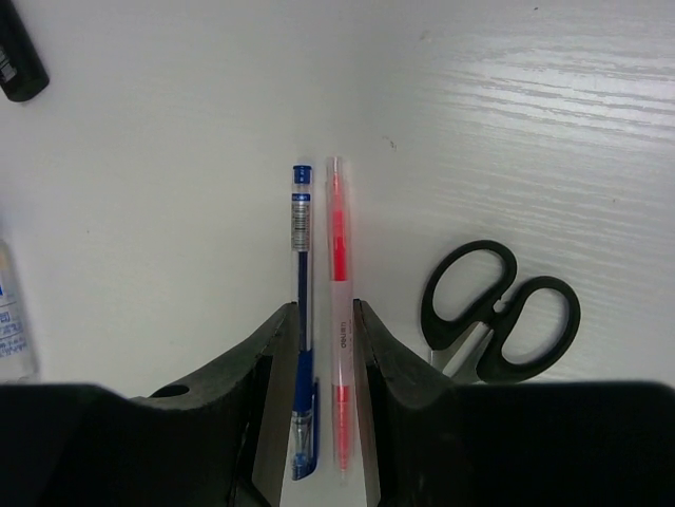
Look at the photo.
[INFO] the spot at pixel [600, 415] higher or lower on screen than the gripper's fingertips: lower
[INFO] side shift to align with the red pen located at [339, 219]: 0.5 centimetres right
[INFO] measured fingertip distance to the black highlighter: 19.5 centimetres
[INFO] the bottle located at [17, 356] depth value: 24.2 centimetres
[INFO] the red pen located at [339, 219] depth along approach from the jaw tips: 4.7 centimetres
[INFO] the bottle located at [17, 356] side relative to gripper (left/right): left
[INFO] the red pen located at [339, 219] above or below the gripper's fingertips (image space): above
